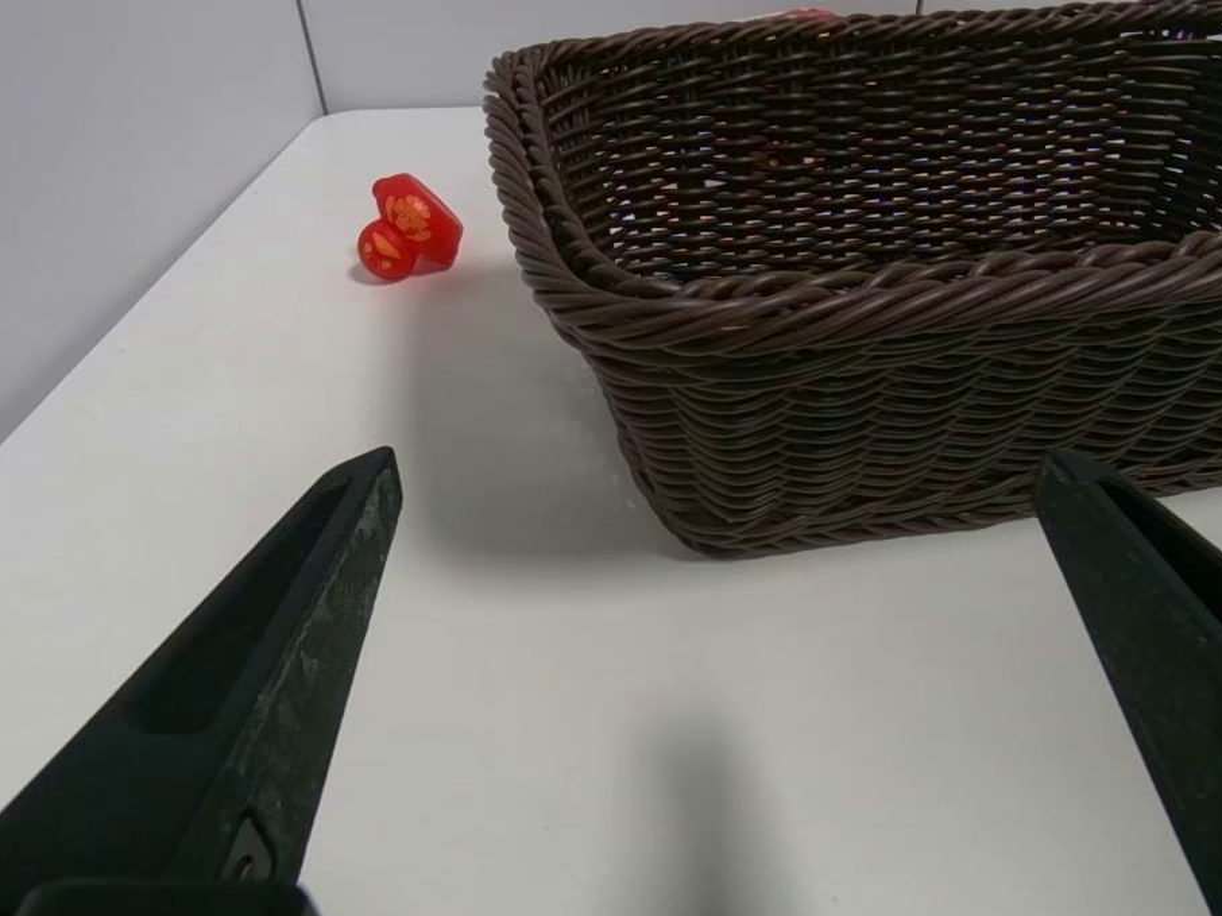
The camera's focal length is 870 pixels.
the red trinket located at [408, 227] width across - 4.7cm.
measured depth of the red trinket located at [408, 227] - 46.0cm.
